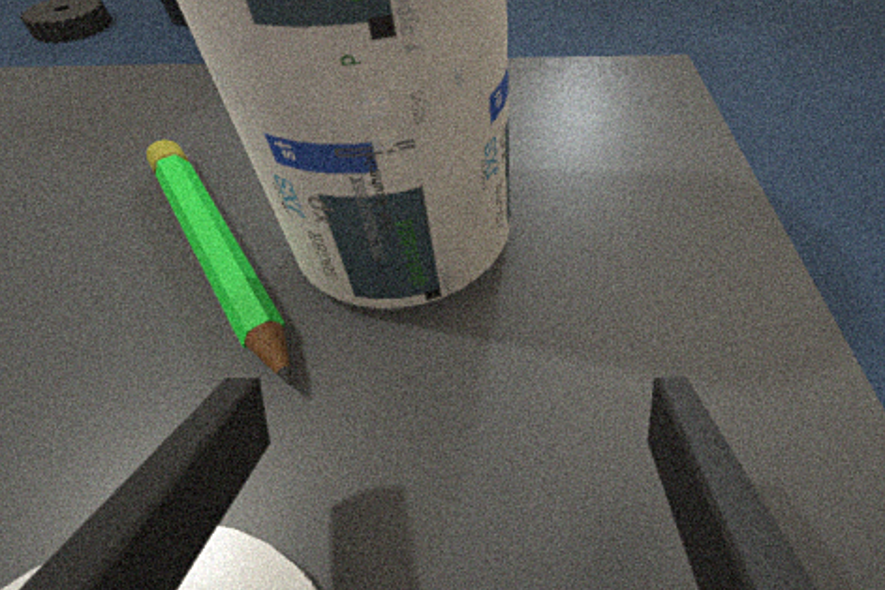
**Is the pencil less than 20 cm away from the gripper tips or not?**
Yep.

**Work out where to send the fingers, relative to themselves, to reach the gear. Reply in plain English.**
Roughly 20.5 cm to the left, 8.0 cm up and 19.3 cm forward.

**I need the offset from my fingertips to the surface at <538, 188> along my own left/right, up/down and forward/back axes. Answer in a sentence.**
You'd move 1.9 cm to the right, 1.9 cm up and 9.5 cm forward.

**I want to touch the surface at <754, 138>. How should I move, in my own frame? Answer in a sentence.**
Head 10.4 cm to the right, 3.3 cm up and 12.2 cm forward.

